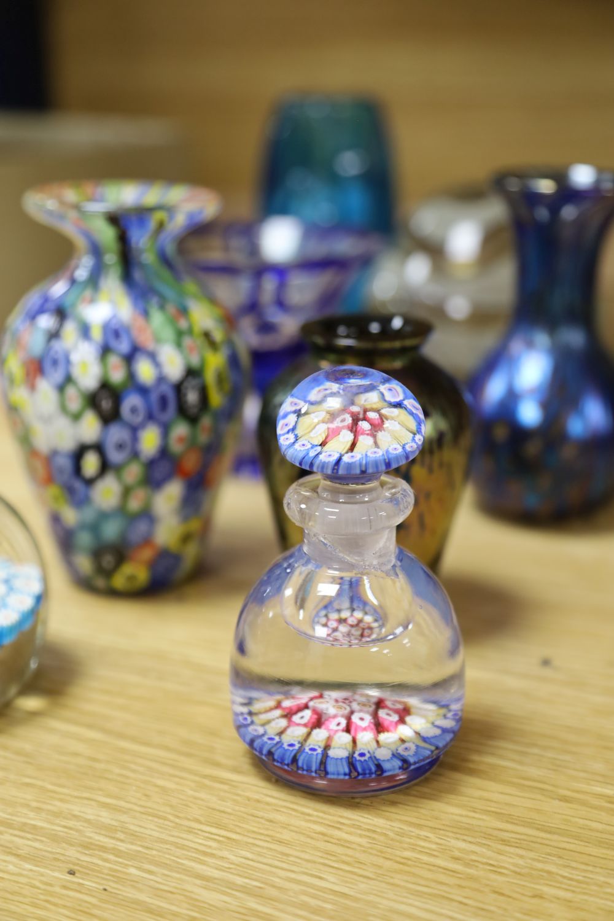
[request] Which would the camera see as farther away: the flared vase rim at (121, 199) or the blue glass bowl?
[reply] the blue glass bowl
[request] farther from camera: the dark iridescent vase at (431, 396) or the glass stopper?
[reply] the dark iridescent vase
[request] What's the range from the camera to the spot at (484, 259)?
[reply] around 877mm
